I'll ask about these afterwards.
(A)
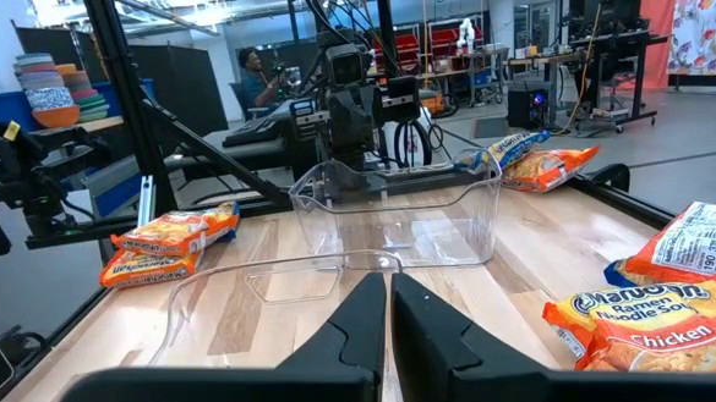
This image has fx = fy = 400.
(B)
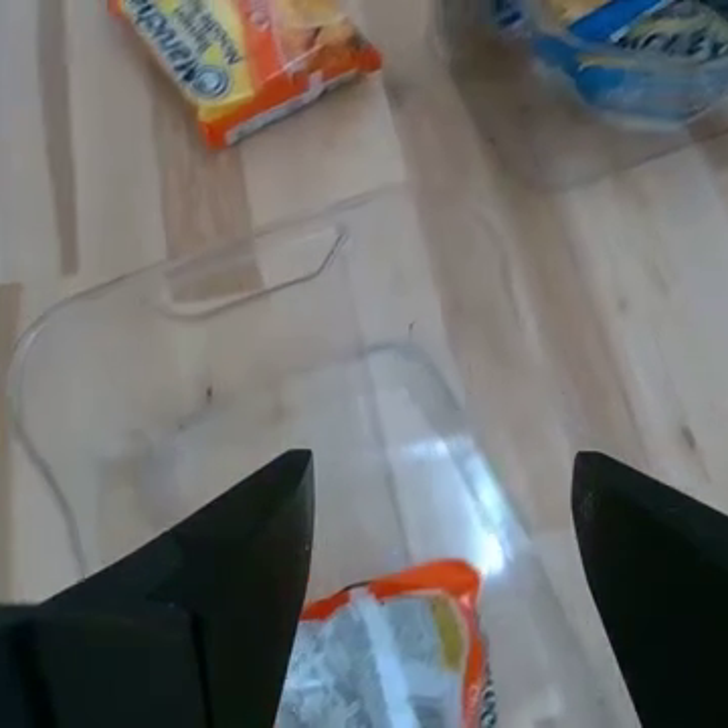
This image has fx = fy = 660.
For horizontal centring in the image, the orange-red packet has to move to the right.
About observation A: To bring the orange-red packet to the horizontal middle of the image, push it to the left.
